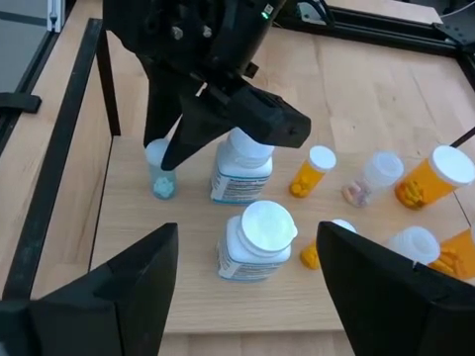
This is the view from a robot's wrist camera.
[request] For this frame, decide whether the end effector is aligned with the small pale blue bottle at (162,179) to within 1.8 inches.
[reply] Nope.
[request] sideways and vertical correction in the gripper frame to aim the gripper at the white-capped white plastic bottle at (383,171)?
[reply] Right by 5.8 inches, down by 1.7 inches.
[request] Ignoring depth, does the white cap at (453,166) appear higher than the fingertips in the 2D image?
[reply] Yep.
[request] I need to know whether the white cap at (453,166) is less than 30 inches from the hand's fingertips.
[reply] Yep.
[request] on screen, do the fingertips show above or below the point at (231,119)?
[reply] Below.
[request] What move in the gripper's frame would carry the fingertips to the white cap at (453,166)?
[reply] Right by 8.7 inches, down by 1.6 inches, forward by 7.9 inches.
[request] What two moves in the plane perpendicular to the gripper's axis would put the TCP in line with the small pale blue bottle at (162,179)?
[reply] Left by 2.4 inches, down by 1.8 inches.
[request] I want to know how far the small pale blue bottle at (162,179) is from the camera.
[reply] 11.5 inches.
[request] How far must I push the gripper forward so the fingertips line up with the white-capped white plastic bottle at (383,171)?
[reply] 7.5 inches.
